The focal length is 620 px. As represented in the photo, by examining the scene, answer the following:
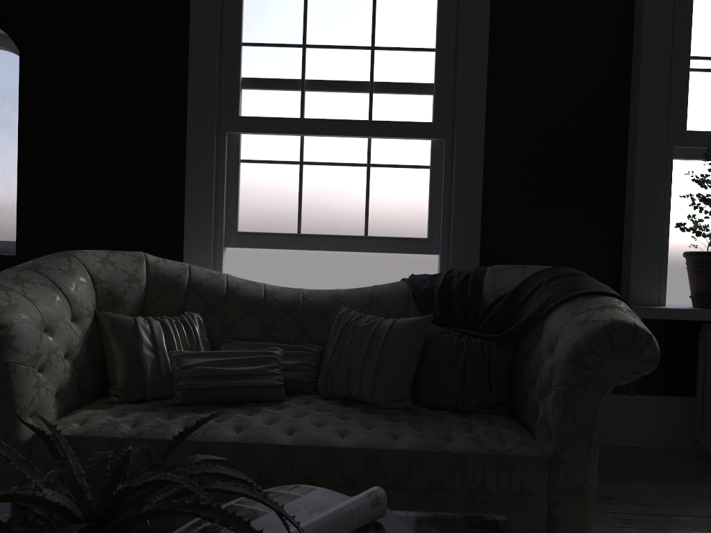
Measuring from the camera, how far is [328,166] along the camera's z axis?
3.92 metres

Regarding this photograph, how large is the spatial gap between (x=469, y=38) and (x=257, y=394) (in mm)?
2492

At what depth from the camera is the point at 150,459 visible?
1.05 meters

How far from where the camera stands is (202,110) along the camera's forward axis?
3.81 meters

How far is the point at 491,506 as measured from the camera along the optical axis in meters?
2.31

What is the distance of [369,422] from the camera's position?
261cm

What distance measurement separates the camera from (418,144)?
3.90m

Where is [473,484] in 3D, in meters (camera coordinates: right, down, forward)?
(0.45, 0.77, 2.31)

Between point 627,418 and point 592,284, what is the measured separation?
167cm

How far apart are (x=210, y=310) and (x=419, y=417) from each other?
128 centimetres

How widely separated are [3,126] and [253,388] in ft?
9.66

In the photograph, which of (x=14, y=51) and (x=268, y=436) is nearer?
(x=268, y=436)

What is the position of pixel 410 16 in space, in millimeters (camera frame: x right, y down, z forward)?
(343, -1631, 3824)

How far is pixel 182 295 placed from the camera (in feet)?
10.7

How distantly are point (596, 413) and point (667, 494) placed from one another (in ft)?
4.06

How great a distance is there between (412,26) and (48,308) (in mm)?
2659

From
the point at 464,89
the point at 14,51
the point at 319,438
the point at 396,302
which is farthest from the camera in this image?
the point at 14,51

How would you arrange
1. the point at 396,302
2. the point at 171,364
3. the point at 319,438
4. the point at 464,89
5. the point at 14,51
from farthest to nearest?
the point at 14,51, the point at 464,89, the point at 396,302, the point at 171,364, the point at 319,438

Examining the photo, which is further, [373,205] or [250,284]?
[373,205]

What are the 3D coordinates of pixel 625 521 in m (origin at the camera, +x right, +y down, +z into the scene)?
(1.22, 1.09, 2.77)

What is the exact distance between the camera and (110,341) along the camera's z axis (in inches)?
114

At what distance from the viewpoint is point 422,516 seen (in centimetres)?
137

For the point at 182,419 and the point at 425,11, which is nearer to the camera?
the point at 182,419
